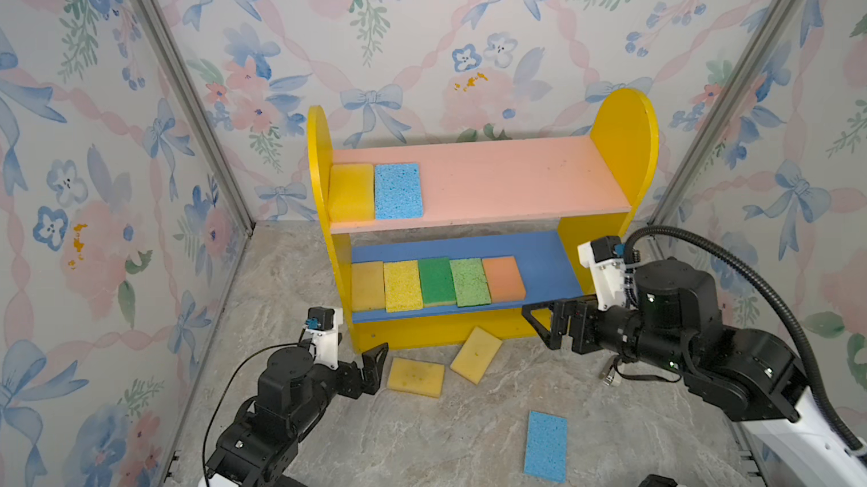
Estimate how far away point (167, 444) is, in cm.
89.5
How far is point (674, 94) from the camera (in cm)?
96.7
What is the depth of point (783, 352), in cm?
41.3
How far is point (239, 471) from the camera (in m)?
0.507
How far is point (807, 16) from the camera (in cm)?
77.9
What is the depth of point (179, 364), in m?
0.940
